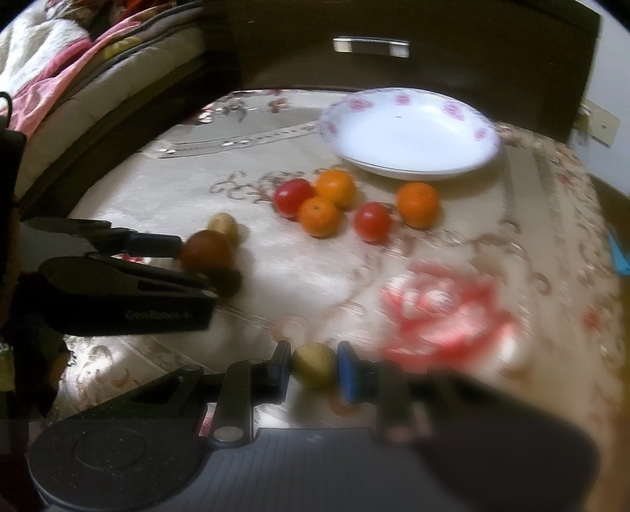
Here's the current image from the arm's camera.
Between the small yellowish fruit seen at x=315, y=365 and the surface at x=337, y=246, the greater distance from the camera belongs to the surface at x=337, y=246.
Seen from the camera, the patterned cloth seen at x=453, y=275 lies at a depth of 0.187 m.
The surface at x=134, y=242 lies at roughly 0.190 m from the camera.
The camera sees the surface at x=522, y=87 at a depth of 0.223 m.
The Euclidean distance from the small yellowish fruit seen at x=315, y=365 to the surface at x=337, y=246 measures 0.107 m.
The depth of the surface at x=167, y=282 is 0.123 m.
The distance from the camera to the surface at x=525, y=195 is 0.217 m.
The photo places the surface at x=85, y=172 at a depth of 0.271 m.
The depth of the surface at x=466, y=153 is 0.243 m.
